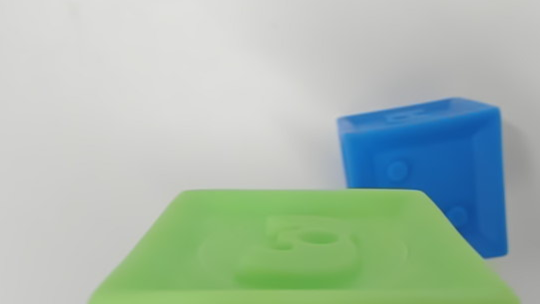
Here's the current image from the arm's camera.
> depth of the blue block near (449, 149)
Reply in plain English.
Approximately 178 millimetres.
